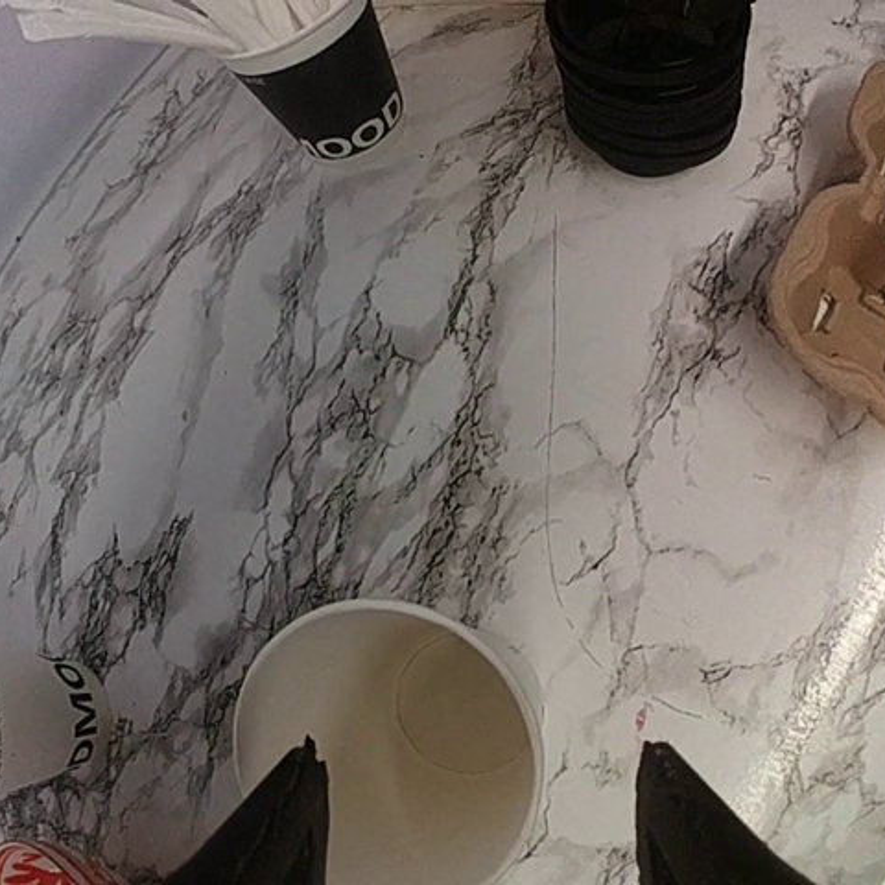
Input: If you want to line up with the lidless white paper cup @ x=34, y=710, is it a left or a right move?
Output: left
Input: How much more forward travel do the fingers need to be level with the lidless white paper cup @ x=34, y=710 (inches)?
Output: 4 in
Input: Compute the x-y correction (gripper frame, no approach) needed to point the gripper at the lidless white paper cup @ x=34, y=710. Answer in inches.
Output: 8 in left and 5 in down
